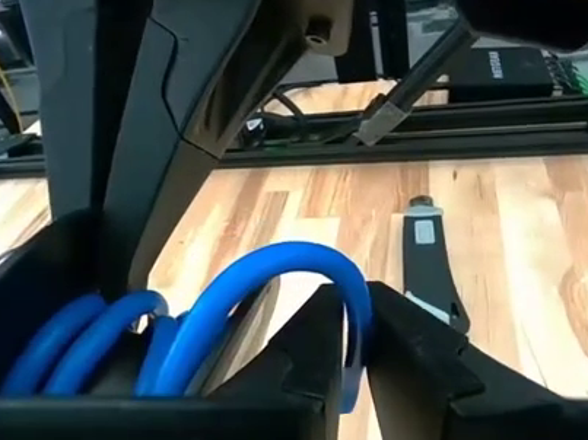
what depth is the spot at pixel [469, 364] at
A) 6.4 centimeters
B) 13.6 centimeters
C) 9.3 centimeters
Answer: A
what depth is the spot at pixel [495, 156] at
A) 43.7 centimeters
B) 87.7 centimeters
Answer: A
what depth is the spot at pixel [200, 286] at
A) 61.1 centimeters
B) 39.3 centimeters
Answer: B
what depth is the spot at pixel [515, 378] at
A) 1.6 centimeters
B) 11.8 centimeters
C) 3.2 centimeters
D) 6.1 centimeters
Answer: D
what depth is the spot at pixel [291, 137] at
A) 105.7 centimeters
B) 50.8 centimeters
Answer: B
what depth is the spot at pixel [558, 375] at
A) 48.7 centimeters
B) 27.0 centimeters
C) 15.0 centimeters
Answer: B
